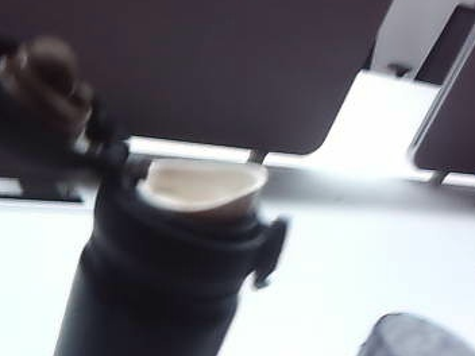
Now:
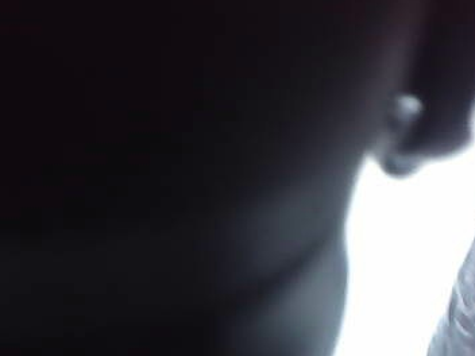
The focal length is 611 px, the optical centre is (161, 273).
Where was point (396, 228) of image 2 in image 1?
[335, 348]
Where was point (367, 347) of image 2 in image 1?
out of view
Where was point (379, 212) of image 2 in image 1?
[329, 335]
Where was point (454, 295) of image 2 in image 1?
out of view
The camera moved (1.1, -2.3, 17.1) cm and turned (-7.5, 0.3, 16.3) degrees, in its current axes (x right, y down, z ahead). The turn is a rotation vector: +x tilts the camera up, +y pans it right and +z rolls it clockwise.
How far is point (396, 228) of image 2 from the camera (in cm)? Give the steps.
In image 1: (335, 348)
Lens distortion: small
With the camera's turn undone = (335, 348) rotated by (7.5, -0.3, -16.3) degrees = (334, 218)
Parallax in x = 334 − 396 = -62 px
Pixels from centre = 334 − 161 = 173 px
Depth = (focal length × move right − pixels from centre × move ahead) / parallax = (611 × 1.1 − 173 × 17.1) / (-62) = (672.1 − 2958.3) / (-62) = -2286.2 / (-62) = 36.9 cm
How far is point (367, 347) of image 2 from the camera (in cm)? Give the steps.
In image 1: out of view, so can't triangulate
Depth ≈ 28.9 cm
